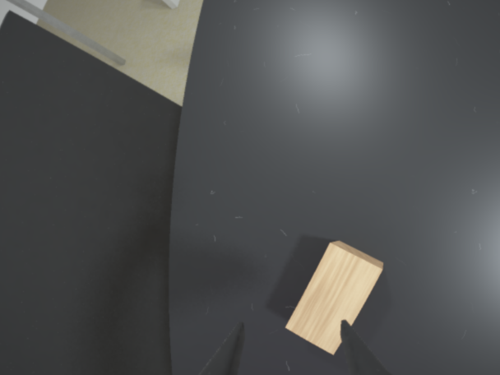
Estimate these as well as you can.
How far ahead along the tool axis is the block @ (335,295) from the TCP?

Around 9.3 cm

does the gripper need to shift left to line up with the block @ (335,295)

Nope

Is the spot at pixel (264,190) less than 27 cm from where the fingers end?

Yep

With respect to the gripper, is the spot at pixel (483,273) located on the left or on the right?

Right

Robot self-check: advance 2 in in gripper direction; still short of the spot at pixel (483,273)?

Yep

